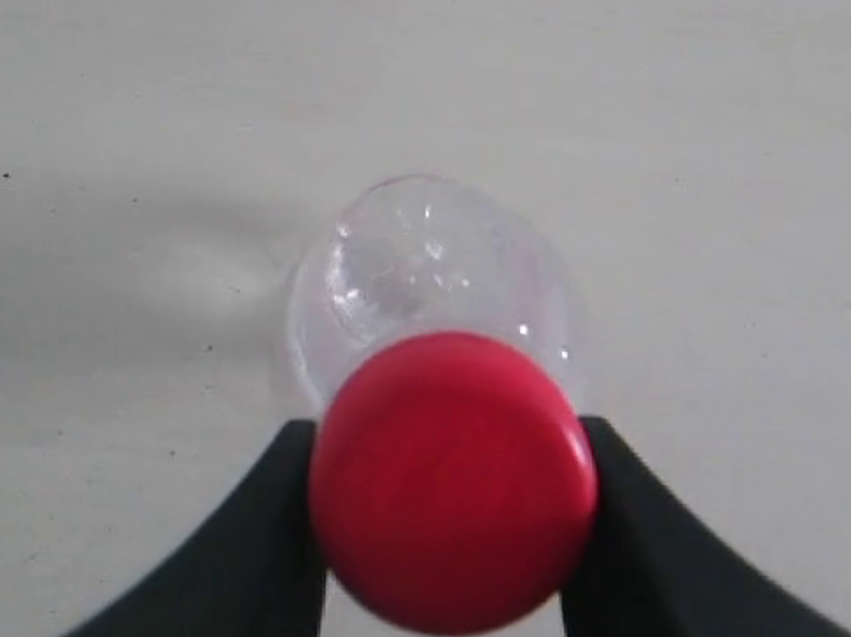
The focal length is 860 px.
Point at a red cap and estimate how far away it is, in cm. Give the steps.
Pixel: (456, 480)
Endpoints: (383, 350), (516, 616)
Apparent size = √((516 - 383)² + (616 - 350)²) = 297 px
Real size ≈ 3.1 cm
Distance = focal length × real size / apparent size = 860 × 3.1 / 297 = 9.0 cm
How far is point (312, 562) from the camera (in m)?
0.10
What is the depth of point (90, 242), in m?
0.31
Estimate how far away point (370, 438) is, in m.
0.09
